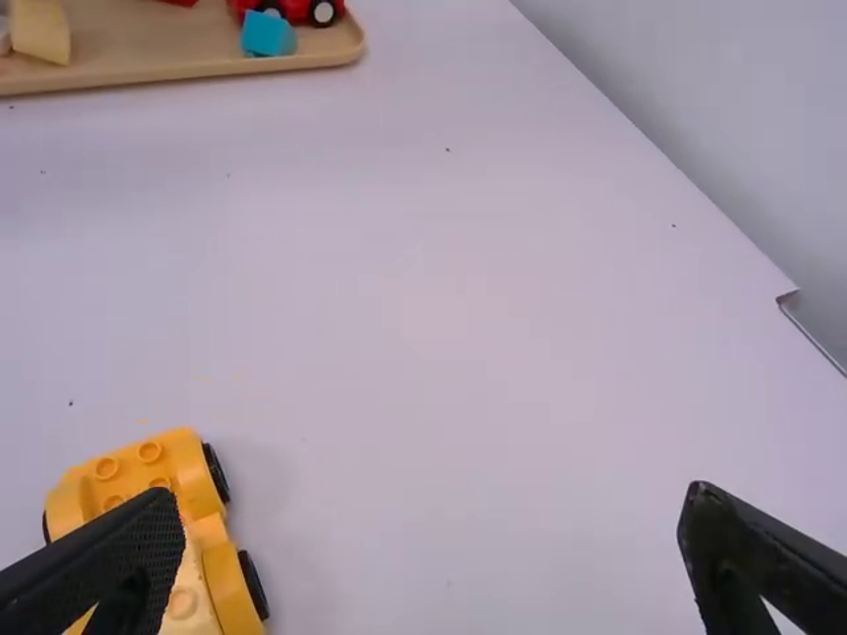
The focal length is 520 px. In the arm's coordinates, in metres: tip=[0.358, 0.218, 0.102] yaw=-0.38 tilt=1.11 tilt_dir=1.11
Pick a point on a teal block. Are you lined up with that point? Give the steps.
Teal block: pixel (269, 35)
Spot straight below the gripper: (378, 622)
Error right in the image ≈ -0.107 m
Error up in the image ≈ 0.391 m
Image right, in the arm's axes = (cos(yaw), sin(yaw)) = (cos(-0.38), sin(-0.38)) = (0.929, -0.371)
Image up, in the arm's axes = (-sin(yaw), cos(yaw)) = (0.371, 0.929)
Move = error right × image right + error up × image up = -0.107 × (0.929, -0.371) + 0.391 × (0.371, 0.929) = (0.046, 0.403) m
Goal = tip + move = (0.358, 0.218) + (0.046, 0.403) = (0.404, 0.621) m
Length of the move = √(0.046² + 0.403²) = 0.406 m
Lined up (within 0.02 m)? 0.406 ≥ 0.02, so no
